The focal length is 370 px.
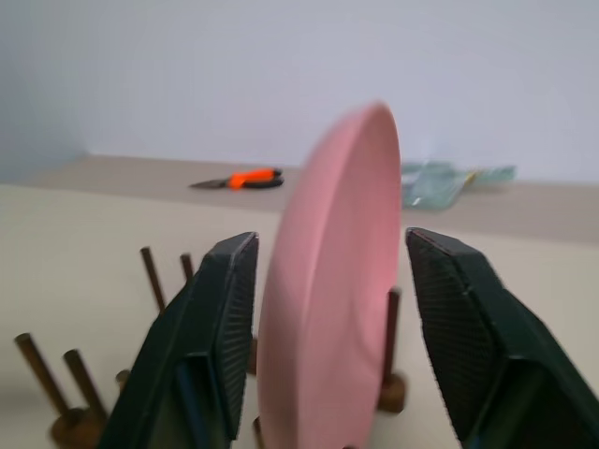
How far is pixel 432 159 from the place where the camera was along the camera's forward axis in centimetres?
59.3

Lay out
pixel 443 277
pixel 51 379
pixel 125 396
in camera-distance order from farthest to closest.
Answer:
pixel 51 379
pixel 443 277
pixel 125 396

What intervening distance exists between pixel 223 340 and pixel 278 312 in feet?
0.075

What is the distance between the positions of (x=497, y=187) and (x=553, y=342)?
0.494 metres

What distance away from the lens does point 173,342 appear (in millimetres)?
61

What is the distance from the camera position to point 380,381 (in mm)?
223

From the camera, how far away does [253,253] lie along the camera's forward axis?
0.086 meters

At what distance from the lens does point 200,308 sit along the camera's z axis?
66mm

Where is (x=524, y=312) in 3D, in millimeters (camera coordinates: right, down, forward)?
(40, 16, 64)

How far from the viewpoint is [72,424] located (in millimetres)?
218

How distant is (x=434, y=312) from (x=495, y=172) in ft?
1.683

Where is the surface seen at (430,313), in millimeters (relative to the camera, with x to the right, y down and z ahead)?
(31, 21, 84)

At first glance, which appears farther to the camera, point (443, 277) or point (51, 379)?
point (51, 379)

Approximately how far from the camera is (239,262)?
76 millimetres

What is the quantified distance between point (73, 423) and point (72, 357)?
0.060m

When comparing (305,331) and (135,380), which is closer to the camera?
(135,380)

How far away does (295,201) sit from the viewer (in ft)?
0.323

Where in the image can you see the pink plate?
(328,300)
